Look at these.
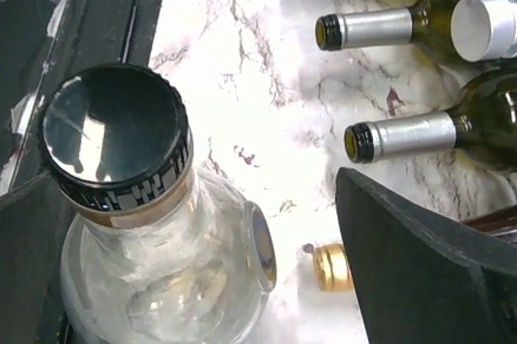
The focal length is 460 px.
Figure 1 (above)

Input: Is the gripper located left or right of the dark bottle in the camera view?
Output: left
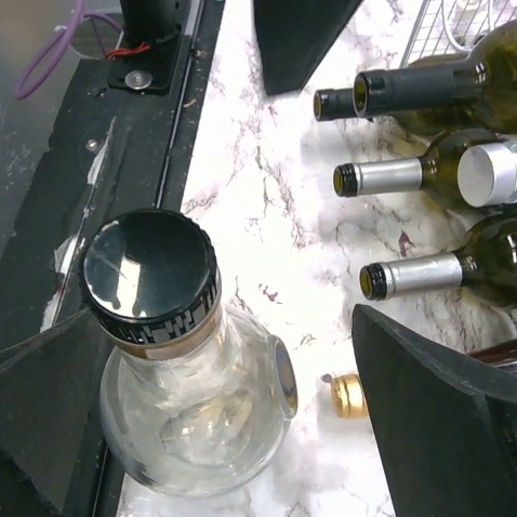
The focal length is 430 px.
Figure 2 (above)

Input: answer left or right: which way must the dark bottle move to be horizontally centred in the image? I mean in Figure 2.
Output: left
